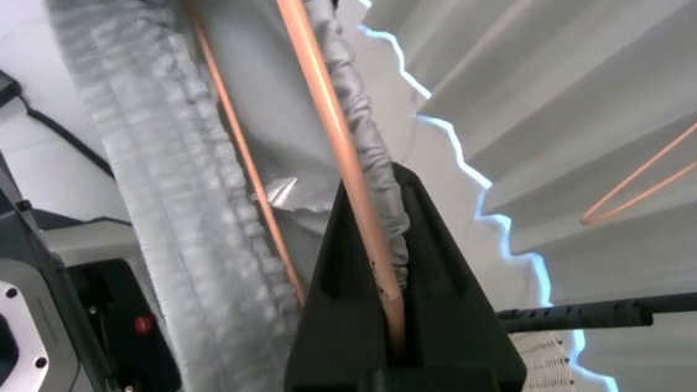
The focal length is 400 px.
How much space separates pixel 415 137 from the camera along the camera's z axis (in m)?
1.429

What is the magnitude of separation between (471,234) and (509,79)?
1.689 ft

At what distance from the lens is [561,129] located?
1128 millimetres

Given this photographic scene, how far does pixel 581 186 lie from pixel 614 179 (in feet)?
0.296

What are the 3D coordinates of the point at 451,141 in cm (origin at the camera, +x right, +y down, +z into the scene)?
(37.4, -20.1, 147.5)

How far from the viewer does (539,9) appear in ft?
3.413

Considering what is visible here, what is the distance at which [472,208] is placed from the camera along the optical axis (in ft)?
4.633

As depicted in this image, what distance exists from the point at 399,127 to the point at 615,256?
763mm

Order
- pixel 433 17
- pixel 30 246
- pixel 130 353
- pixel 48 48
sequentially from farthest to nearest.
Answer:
pixel 433 17
pixel 48 48
pixel 130 353
pixel 30 246

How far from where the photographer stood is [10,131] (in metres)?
0.965

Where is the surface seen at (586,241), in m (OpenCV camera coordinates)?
(0.698, 0.134, 1.188)

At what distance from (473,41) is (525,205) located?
1.810 feet

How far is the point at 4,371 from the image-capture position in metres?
0.296

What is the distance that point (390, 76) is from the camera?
4.867ft

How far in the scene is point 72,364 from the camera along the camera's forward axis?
316 mm

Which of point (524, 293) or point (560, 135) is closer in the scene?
point (560, 135)

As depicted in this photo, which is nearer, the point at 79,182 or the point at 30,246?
the point at 30,246

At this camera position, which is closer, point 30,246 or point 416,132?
point 30,246

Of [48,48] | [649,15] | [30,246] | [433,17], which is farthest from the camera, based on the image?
[433,17]

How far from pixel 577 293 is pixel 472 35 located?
88.6 cm

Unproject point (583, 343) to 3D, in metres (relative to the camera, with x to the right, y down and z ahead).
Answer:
(0.780, 0.489, 1.347)

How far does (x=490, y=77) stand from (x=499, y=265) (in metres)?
0.621

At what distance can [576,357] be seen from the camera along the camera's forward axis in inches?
53.14
